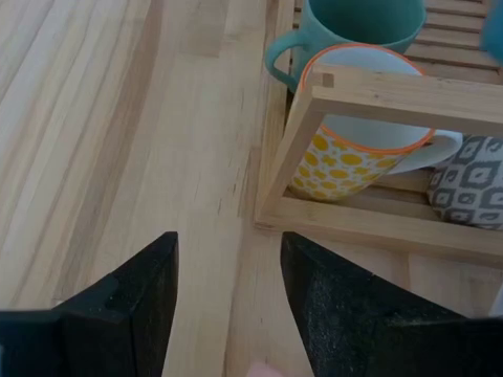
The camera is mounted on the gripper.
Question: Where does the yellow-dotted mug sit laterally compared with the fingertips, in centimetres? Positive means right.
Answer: 7.9

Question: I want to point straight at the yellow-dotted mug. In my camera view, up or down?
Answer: up

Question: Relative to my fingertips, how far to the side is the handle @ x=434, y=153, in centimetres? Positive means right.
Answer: 14.6

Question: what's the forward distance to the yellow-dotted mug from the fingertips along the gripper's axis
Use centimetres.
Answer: 9.3

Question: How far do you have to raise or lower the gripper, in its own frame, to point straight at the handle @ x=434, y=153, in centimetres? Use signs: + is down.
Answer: -0.2

